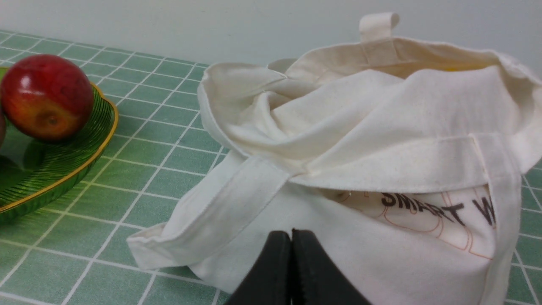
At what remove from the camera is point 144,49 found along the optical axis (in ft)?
1.910

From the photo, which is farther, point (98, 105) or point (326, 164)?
point (98, 105)

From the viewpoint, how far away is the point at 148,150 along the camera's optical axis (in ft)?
1.251

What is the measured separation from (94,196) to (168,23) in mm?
316

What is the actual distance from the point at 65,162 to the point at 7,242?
9.5 centimetres

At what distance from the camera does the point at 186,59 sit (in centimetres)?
58.2

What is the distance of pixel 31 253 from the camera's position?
0.864 feet

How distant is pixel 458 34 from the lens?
1.641ft

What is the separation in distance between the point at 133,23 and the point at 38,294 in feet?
1.404

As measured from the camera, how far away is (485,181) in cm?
20.0

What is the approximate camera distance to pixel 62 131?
0.346m

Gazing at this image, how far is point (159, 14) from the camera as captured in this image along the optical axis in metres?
0.538

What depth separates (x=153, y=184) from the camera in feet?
1.117

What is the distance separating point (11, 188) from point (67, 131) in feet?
0.223

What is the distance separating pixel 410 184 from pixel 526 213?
0.843 ft

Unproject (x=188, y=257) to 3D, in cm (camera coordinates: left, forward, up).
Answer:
(4.6, 21.5, -5.6)

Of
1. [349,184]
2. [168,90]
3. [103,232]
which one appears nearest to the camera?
[349,184]

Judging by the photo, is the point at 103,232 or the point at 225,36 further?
the point at 225,36

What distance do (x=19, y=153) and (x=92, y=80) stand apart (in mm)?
166

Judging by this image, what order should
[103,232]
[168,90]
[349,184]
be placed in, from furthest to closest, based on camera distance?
[168,90], [103,232], [349,184]

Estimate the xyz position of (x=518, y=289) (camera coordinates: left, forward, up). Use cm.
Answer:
(-19.2, 29.7, -10.3)

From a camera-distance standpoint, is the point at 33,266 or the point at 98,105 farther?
the point at 98,105

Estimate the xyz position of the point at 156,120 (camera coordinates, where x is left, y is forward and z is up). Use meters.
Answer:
(0.127, 0.428, 0.040)
